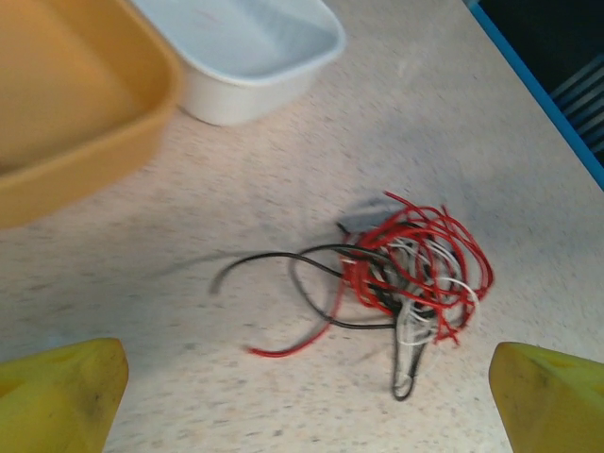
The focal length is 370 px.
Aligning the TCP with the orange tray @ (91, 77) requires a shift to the left.
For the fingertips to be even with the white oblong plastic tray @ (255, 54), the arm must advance 32.5 cm.
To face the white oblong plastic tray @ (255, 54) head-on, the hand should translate 5.3 cm left and 6.0 cm up.
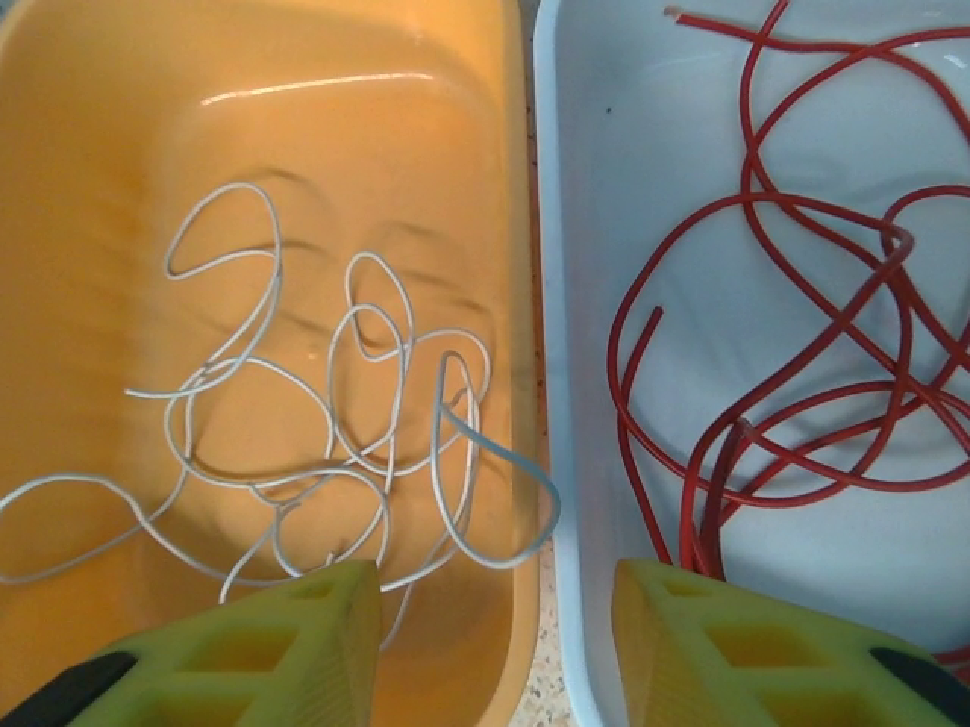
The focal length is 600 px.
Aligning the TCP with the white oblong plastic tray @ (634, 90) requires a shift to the right.
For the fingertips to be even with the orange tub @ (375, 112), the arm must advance 17.7 cm.
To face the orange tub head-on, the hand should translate 4.5 cm left and 6.0 cm up.
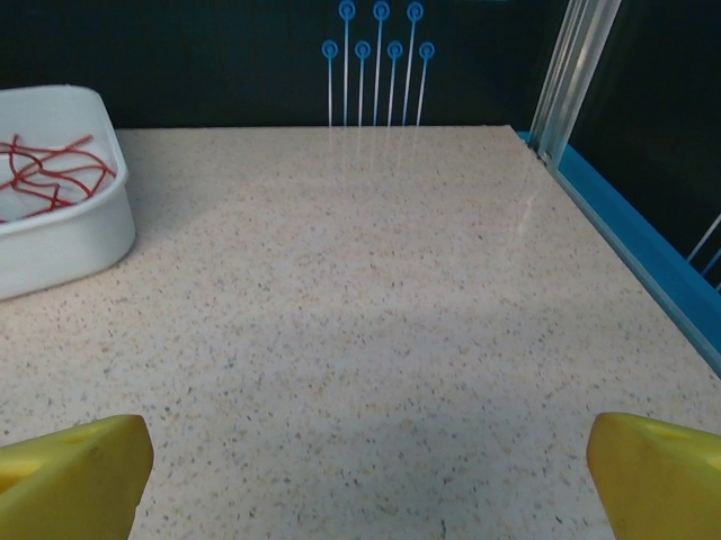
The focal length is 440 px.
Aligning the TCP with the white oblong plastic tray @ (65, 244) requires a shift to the left.
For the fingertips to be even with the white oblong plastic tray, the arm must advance 20.2 cm.
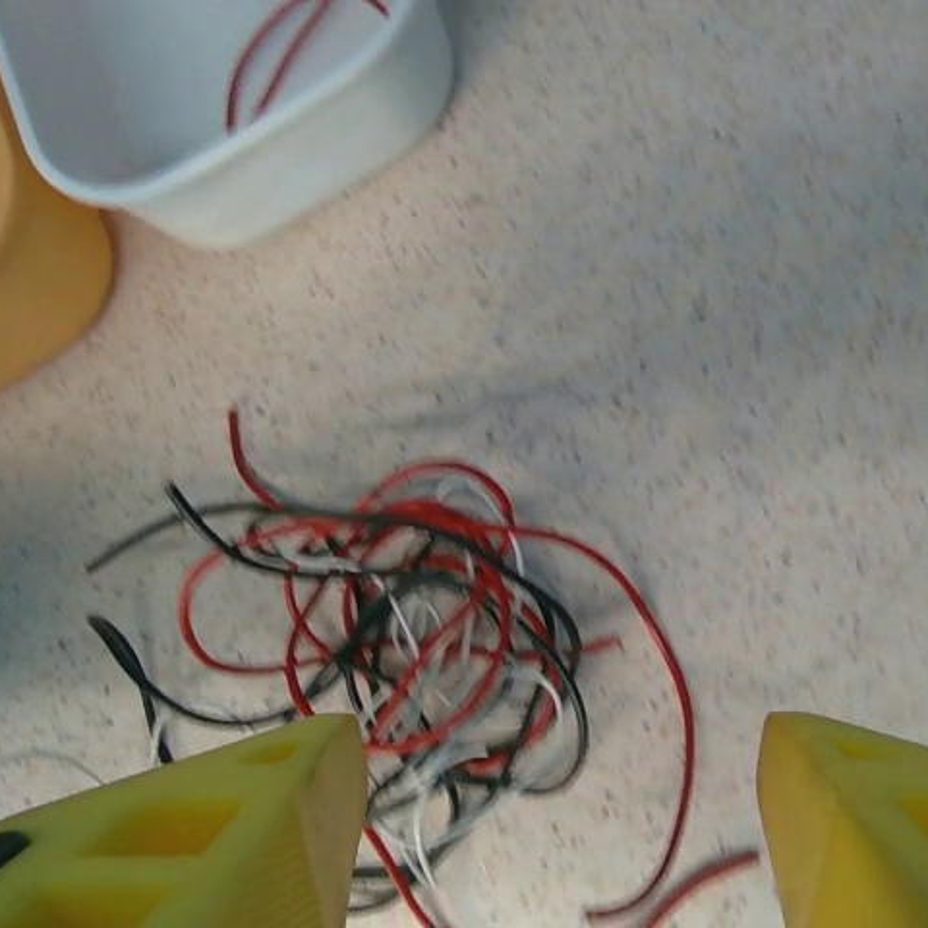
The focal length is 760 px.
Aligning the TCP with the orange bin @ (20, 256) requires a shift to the left.
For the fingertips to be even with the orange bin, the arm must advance 21.2 cm.
